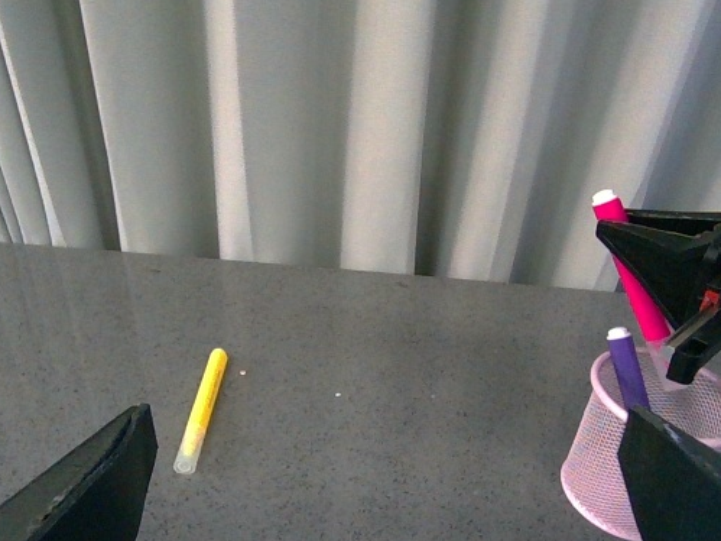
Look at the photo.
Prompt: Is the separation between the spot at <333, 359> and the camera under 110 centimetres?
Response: Yes

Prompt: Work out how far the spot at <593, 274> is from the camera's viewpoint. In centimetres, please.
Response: Looks like 68.0 centimetres.

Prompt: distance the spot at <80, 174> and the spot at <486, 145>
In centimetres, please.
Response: It's about 45.5 centimetres.

